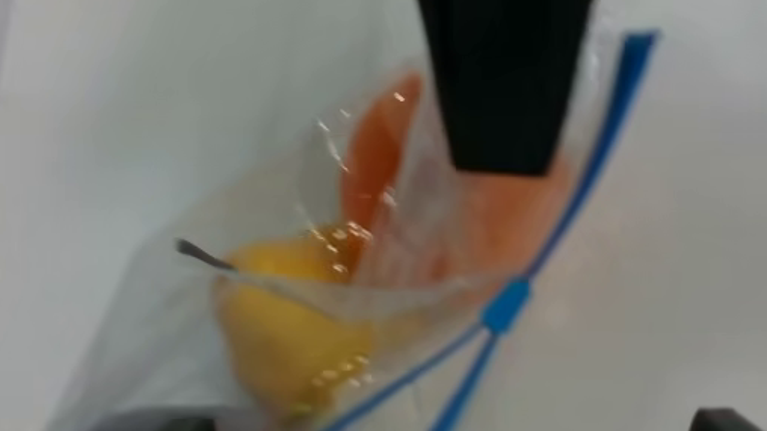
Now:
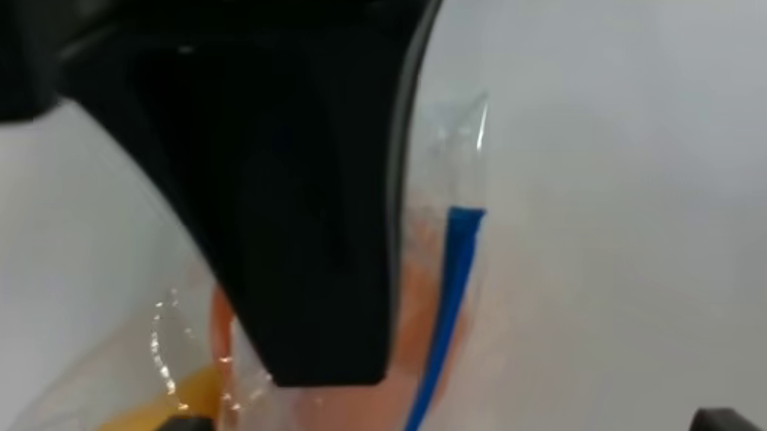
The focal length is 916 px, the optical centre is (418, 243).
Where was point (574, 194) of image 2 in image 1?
[679, 110]
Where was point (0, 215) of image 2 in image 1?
[129, 78]
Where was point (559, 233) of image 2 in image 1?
[660, 144]
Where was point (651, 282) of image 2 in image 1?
[741, 193]
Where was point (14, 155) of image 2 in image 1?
[148, 25]
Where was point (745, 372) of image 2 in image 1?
out of view
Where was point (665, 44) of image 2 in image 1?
out of view
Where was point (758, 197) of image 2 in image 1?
out of view
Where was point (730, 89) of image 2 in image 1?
out of view
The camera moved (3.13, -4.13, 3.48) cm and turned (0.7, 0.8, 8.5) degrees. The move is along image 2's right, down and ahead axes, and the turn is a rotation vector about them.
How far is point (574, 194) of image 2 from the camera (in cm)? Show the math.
Match in image 1: (679, 110)
Lens distortion: small
Without the rotation = (679, 110) rotated by (-0.7, -0.8, -8.5) degrees = (643, 86)
Disparity in y = 86 - 194 = -108 px
Pixels from centre = 86 - 243 = -157 px
Depth = (focal length * move down - pixels from centre * move ahead) / disparity = (916 * (-4.13) - (-157) * 3.48) / (-108) = (-3783.08 - (-546.36)) / (-108) = -3236.72 / (-108) = 30.0 cm
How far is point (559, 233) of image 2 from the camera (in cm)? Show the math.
Match in image 1: (660, 144)
Lens distortion: small
Without the rotation = (660, 144) rotated by (-0.7, -0.8, -8.5) degrees = (630, 122)
Disparity in y = 122 - 233 = -111 px
Pixels from centre = 122 - 243 = -121 px
Depth = (focal length * move down - pixels from centre * move ahead) / disparity = (916 * (-4.13) - (-121) * 3.48) / (-111) = (-3783.08 - (-421.08)) / (-111) = -3362 / (-111) = 30.3 cm
